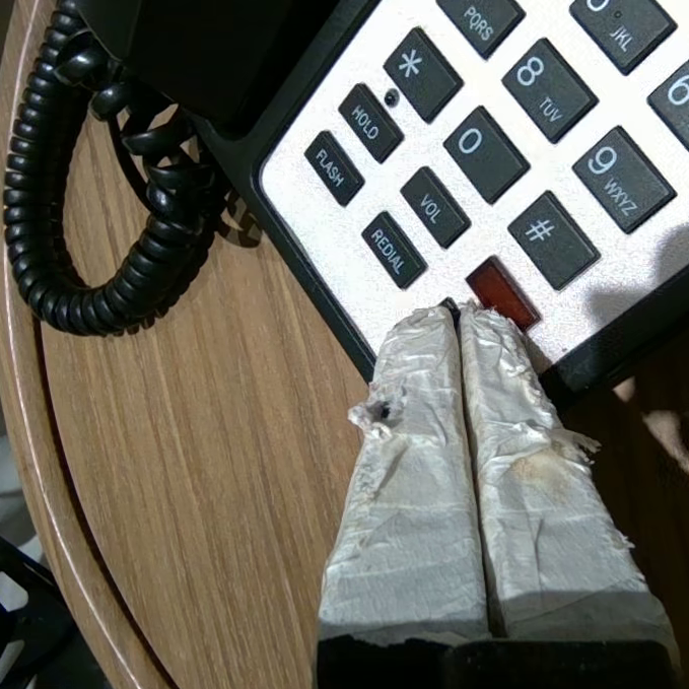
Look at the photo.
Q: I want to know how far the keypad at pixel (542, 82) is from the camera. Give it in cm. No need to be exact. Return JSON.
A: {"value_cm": 11}
